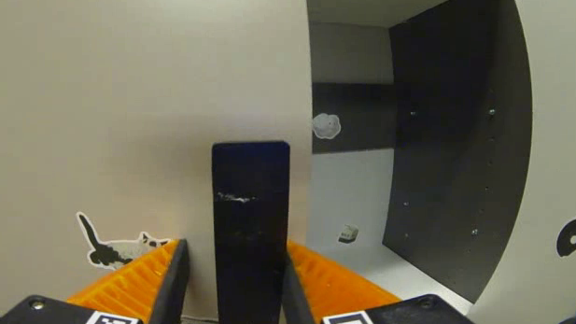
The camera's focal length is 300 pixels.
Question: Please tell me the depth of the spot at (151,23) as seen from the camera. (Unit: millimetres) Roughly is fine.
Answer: 119 mm

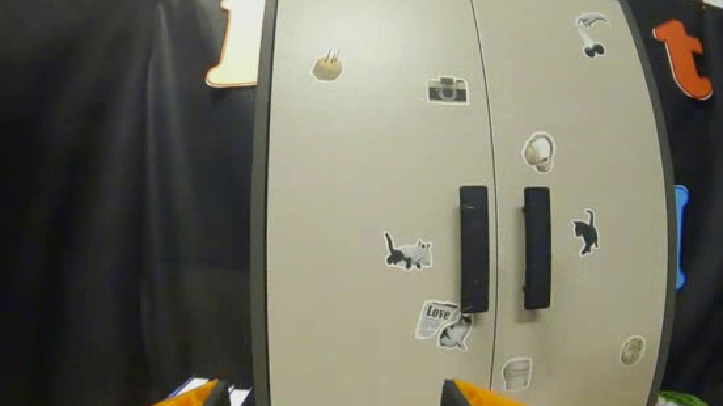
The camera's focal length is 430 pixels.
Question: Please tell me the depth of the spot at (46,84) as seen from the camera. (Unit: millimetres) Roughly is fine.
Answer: 518 mm

